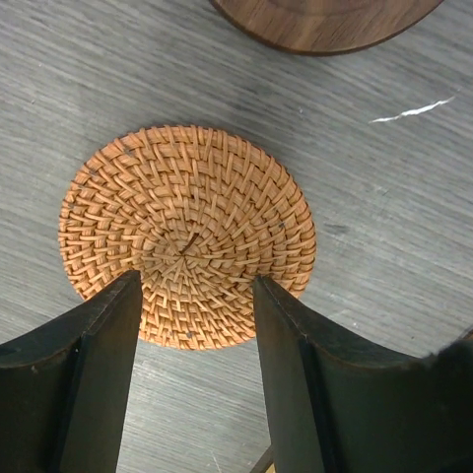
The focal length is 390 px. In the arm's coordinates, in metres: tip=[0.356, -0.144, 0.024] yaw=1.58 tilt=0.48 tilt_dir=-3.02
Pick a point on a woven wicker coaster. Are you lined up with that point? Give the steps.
Woven wicker coaster: pixel (187, 206)
Where the gripper would land: (196, 282)
Offset right in the image: about -0.004 m
Offset up in the image: about 0.031 m
Image right, in the arm's axes = (cos(yaw), sin(yaw)) = (cos(1.58), sin(1.58)) = (-0.009, 1.000)
Image up, in the arm's axes = (-sin(yaw), cos(yaw)) = (-1.000, -0.009)
Move = offset right * image right + offset up * image up = -0.004 * (-0.009, 1.000) + 0.031 * (-1.000, -0.009) = (-0.031, -0.004) m
New position = tip + move = (0.356, -0.144) + (-0.031, -0.004) = (0.325, -0.148) m
Distance to move = sqrt((-0.031)^2 + (-0.004)^2) = 0.031 m
Lined up (within 0.02 m)? 0.031 >= 0.02, so no
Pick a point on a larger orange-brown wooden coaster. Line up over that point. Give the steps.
Larger orange-brown wooden coaster: pixel (305, 27)
Where the gripper would land: (196, 282)
Offset right in the image: about 0.032 m
Offset up in the image: about 0.088 m
Image right, in the arm's axes = (cos(yaw), sin(yaw)) = (cos(1.58), sin(1.58)) = (-0.009, 1.000)
Image up, in the arm's axes = (-sin(yaw), cos(yaw)) = (-1.000, -0.009)
Move = offset right * image right + offset up * image up = 0.032 * (-0.009, 1.000) + 0.088 * (-1.000, -0.009) = (-0.088, 0.031) m
New position = tip + move = (0.356, -0.144) + (-0.088, 0.031) = (0.268, -0.113) m
Distance to move = sqrt((-0.088)^2 + 0.031^2) = 0.093 m
Lined up before the move (within 0.02 m)? 0.093 >= 0.02, so no
